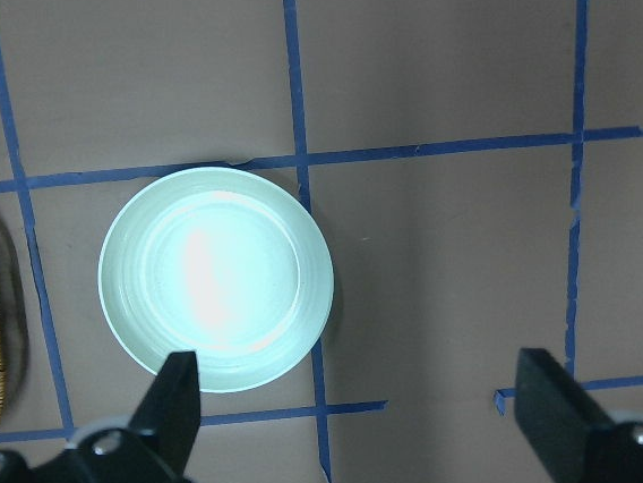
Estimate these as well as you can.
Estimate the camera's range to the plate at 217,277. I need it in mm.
Around 468 mm.
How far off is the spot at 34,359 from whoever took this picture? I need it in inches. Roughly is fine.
The spot at 34,359 sits about 19 in away.
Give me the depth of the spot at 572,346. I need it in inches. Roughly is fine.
It's 20 in away.
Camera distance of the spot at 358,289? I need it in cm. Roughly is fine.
48 cm from the camera.
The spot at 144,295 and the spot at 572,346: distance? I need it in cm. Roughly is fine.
Around 40 cm.
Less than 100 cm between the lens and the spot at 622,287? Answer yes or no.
yes
